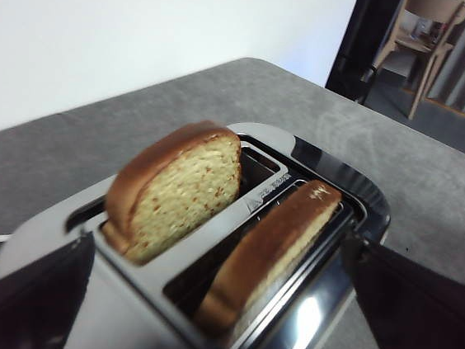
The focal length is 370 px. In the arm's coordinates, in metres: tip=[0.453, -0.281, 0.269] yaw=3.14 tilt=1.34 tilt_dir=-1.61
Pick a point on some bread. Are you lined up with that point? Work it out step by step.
Bread: pixel (173, 191)
Spot straight below the gripper: (200, 342)
Gap right in the image ≈ -0.022 m
Gap up in the image ≈ 0.077 m
Image right, in the arm's axes = (cos(yaw), sin(yaw)) = (cos(3.14), sin(3.14)) = (-1.000, 0.002)
Image up, in the arm's axes = (-sin(yaw), cos(yaw)) = (-0.002, -1.000)
Move = gap right × image right + gap up × image up = -0.022 × (-1.000, 0.002) + 0.077 × (-0.002, -1.000) = (0.022, -0.077) m
Target = tip + move = (0.453, -0.281) + (0.022, -0.077) = (0.475, -0.358) m
Distance to move = √(0.022² + (-0.077)²) = 0.080 m
Lined up (within 0.02 m)? 0.080 ≥ 0.02, so no
